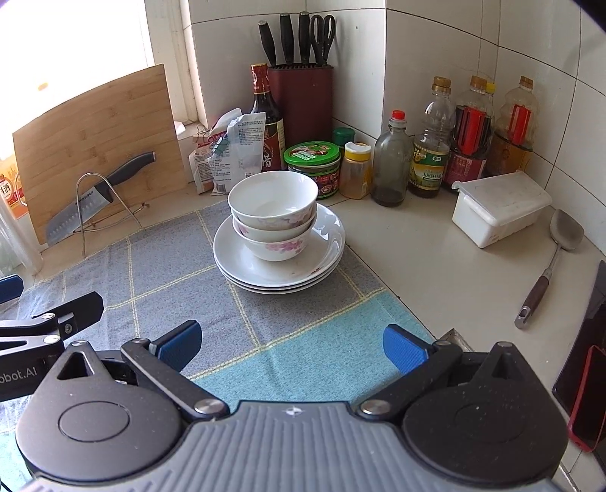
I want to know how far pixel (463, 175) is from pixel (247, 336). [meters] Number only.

0.497

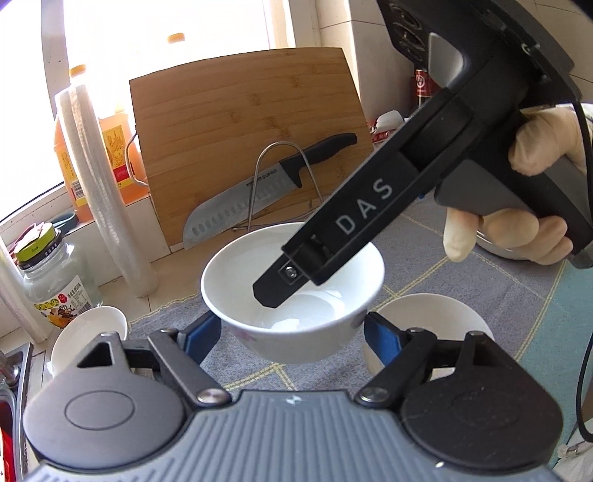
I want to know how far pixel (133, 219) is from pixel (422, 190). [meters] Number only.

0.412

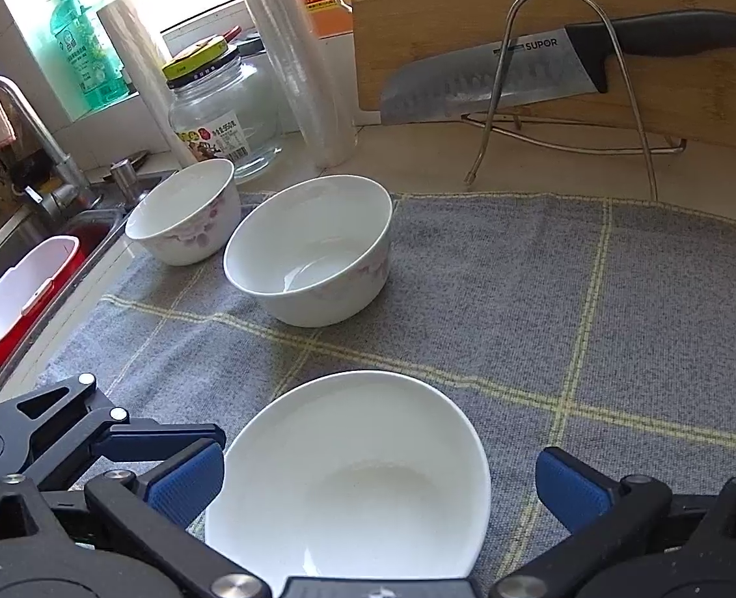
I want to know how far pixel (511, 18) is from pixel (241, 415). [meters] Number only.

0.292

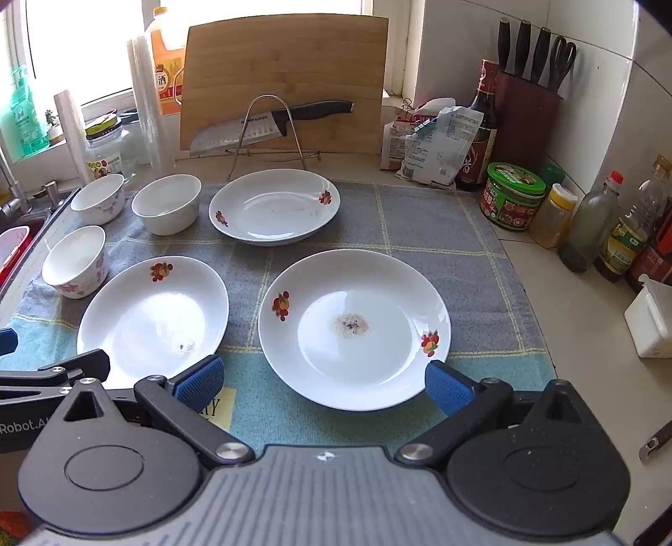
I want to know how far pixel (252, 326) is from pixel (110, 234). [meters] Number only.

0.310

